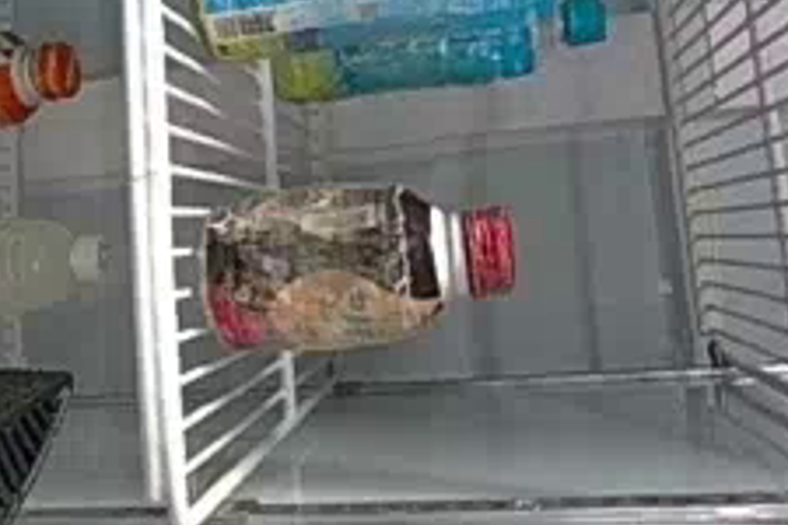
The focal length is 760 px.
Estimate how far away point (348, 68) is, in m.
0.467
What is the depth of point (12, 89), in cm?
51.3
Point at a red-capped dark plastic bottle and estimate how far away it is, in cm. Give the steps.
Location: (323, 267)
Endpoints: (204, 269), (513, 269)
Apparent size = 513 - 204 = 309 px
Real size: about 12.6 cm
Depth = focal length * real size / apparent size = 760 * 12.6 / 309 = 31.0 cm
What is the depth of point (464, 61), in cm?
45.5
